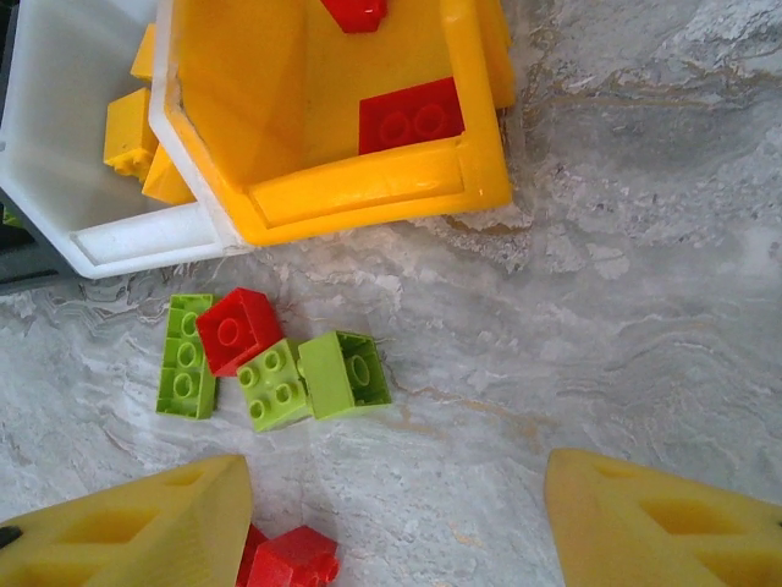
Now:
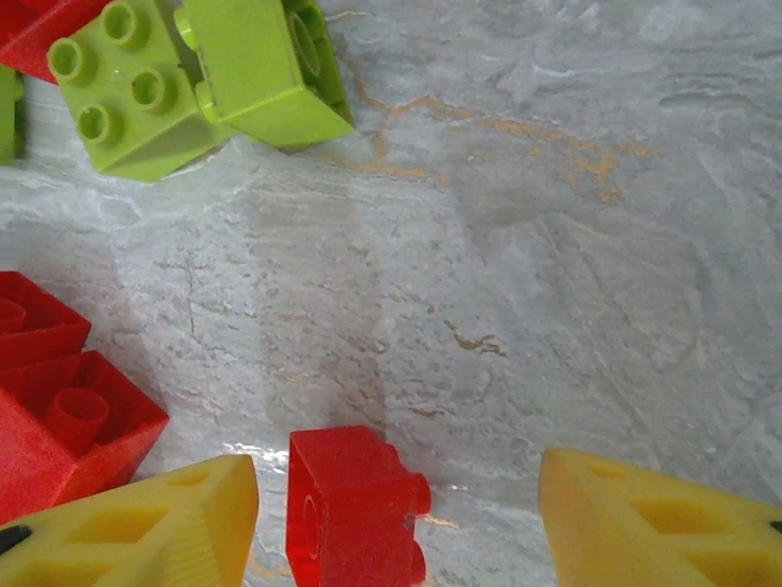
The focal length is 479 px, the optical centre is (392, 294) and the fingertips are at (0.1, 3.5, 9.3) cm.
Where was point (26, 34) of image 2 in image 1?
[229, 364]
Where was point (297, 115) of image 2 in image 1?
[355, 410]
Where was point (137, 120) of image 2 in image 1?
[277, 407]
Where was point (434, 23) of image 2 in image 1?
[431, 346]
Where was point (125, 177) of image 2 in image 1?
[269, 430]
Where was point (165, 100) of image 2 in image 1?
[291, 398]
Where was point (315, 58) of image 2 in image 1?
[367, 372]
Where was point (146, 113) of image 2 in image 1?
[281, 403]
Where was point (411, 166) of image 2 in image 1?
[422, 426]
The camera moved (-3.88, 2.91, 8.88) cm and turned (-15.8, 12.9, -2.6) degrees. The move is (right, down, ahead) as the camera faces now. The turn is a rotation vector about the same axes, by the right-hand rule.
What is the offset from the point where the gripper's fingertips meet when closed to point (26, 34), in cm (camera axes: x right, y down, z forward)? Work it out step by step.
Same point in image 1: (229, 364)
Lens distortion: small
Corrected for the turn = (229, 364) rotated by (15.8, -12.9, 2.6) degrees = (95, 220)
Shift in y = 220 - 34 = 186 px
Pixels from centre = 220 - 294 = -74 px
Depth = (focal length * move down - pixels from centre * move ahead) / shift = (479 * 2.91 - (-74) * 8.88) / 186 = (1393.89 - (-657.12)) / 186 = 2051.01 / 186 = 11.0 cm
Right of the camera = (x - centre x) * depth / focal length = (26 - 392) * 11.0 / 479 = -8.4 cm
Down from the camera = (y - centre y) * depth / focal length = (34 - 294) * 11.0 / 479 = -6.0 cm
From the fingertips = (right, down, depth) - fingertips = (-8.4, -6.0, 11.0) - (0.1, 3.5, 9.3) = (-8.5, -9.5, 1.7) cm
Is that point where the fingertips would close? no
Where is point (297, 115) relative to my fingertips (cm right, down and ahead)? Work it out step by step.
Same point in image 1: (355, 410)
Lens distortion: small
Corrected for the turn = (355, 410) rotated by (15.8, -12.9, 2.6) degrees = (242, 273)
Shift in y = 273 - 115 = 158 px
Pixels from centre = 273 - 294 = -21 px
Depth = (focal length * move down - pixels from centre * move ahead) / shift = (479 * 2.91 - (-21) * 8.88) / 158 = (1393.89 - (-186.48)) / 158 = 1580.37 / 158 = 10.0 cm
Right of the camera = (x - centre x) * depth / focal length = (297 - 392) * 10.0 / 479 = -2.0 cm
Down from the camera = (y - centre y) * depth / focal length = (115 - 294) * 10.0 / 479 = -3.7 cm
From the fingertips = (right, down, depth) - fingertips = (-2.0, -3.7, 10.0) - (0.1, 3.5, 9.3) = (-2.1, -7.2, 0.7) cm
Is that point where the fingertips would close? no
